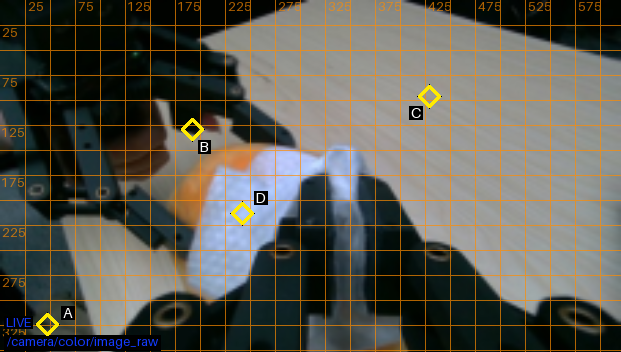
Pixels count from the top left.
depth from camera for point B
Its depth is about 21.8 cm.
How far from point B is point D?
About 13.0 cm.
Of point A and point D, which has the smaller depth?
Point D is closer to the camera.
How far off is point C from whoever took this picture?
Roughly 36.4 cm.
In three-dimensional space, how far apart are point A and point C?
Somewhere around 48.1 cm.
